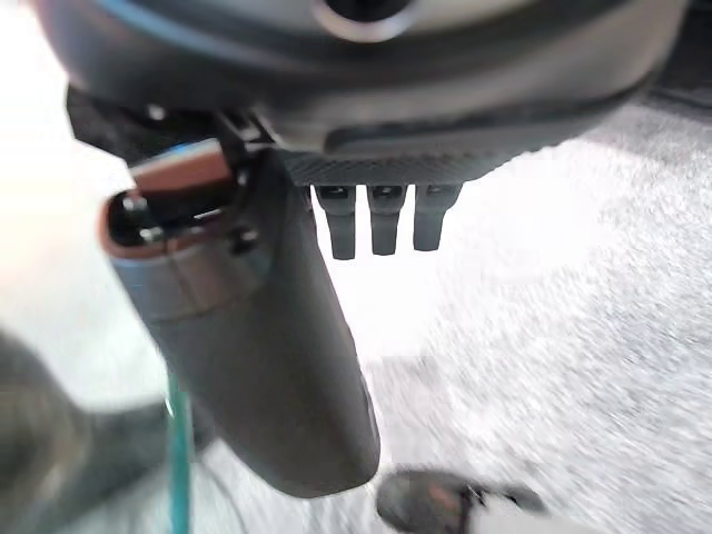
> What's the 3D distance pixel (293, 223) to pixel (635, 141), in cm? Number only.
71.2
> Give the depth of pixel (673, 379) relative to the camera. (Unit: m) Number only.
0.405
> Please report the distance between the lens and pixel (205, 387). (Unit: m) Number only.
0.070
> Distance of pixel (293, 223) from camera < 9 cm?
yes
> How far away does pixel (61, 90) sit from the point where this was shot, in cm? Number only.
116.9
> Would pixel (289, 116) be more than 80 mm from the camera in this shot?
no
